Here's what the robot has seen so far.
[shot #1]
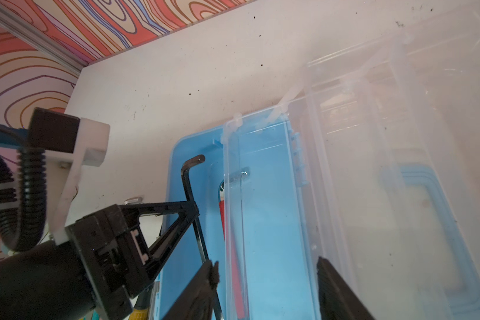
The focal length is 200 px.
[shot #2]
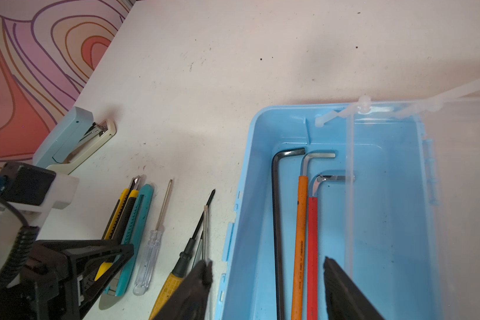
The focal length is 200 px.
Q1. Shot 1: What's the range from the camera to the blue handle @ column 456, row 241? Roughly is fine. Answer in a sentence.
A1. The blue handle @ column 456, row 241 appears at a camera distance of 18 cm.

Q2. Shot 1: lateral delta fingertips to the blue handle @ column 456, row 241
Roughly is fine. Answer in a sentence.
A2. The lateral shift required before the jaws line up with the blue handle @ column 456, row 241 is 18 cm right.

